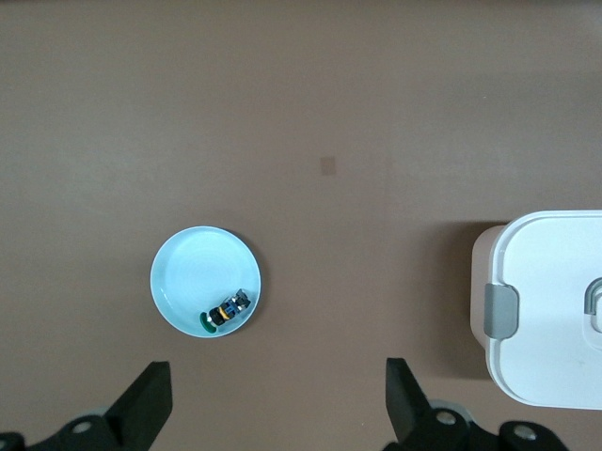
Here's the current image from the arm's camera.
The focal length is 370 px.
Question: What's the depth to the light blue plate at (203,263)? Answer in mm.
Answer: 610 millimeters

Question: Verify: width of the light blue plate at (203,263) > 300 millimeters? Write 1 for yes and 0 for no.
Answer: 0

